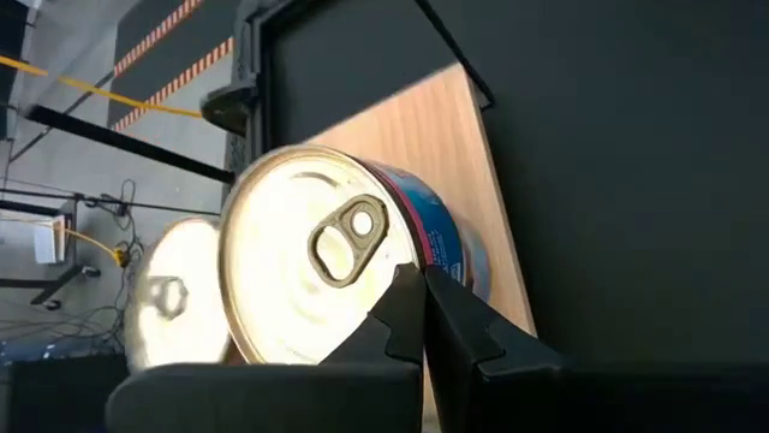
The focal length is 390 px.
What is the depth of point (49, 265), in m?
2.41
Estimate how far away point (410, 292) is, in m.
0.09
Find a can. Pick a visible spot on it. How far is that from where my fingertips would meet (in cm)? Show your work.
Where the fingertips would meet: at (423, 288), depth ≈ 11.0 cm
Can: at (332, 217), depth ≈ 12.8 cm
Forward = object depth - fingertip depth = 12.8 - 11.0 = 1.8 cm
Right of the fingertips ≈ -2.8 cm
Down from the fingertips ≈ -2.0 cm
Total distance = √(forward² + right² + down²) = √(1.8² + (-2.8)² + (-2.0)²) = 3.9 cm
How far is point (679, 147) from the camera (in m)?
0.19
